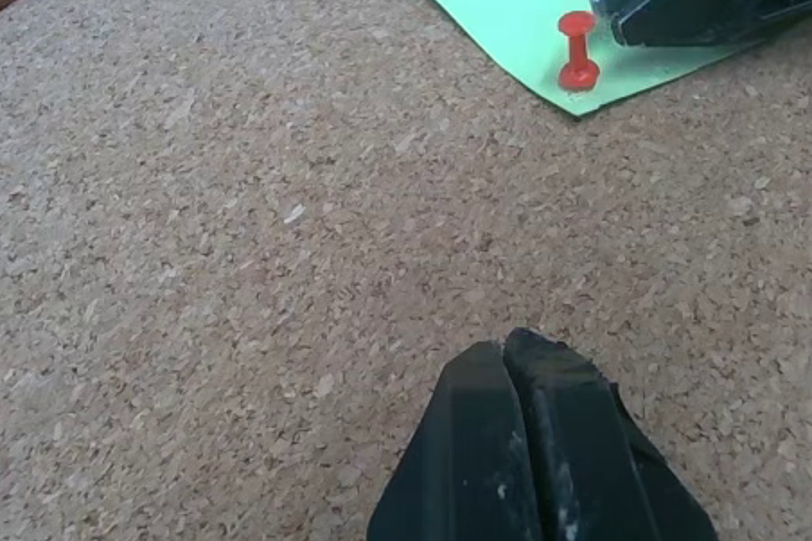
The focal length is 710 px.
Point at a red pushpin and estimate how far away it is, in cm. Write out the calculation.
Position in the image: (579, 74)
Edges: (579, 11), (579, 90)
Apparent size = 90 - 11 = 79 px
Real size ~ 1.5 cm
Depth = focal length * real size / apparent size = 710 * 1.5 / 79 = 13.5 cm
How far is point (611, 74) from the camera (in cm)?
13.9
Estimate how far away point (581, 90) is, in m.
0.137
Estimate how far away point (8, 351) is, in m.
0.115
